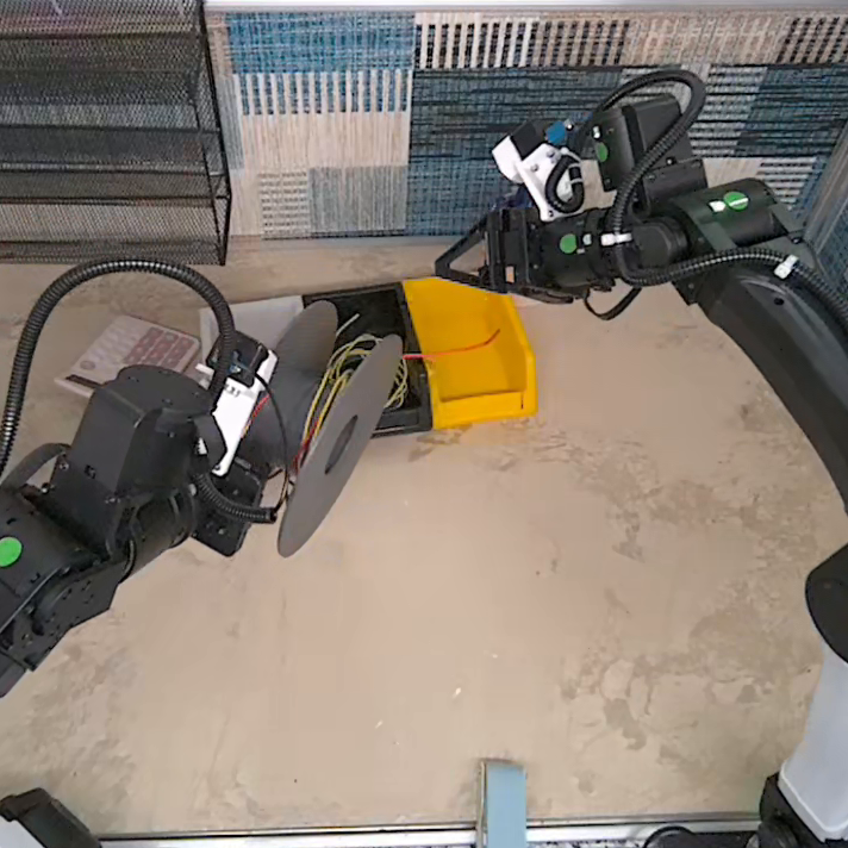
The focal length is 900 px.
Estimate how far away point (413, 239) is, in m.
1.274
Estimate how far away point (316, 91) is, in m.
1.107
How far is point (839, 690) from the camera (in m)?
0.581
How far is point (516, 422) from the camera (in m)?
1.044
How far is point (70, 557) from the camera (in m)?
0.459
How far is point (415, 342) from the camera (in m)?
1.030
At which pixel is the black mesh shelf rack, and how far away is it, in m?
(54, 118), 1.122 m
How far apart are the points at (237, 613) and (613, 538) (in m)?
0.401
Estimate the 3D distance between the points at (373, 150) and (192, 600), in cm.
59.9
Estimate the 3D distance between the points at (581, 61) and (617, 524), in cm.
54.7
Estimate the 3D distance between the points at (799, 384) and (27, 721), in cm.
71.9
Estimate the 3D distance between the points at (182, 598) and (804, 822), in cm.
57.1
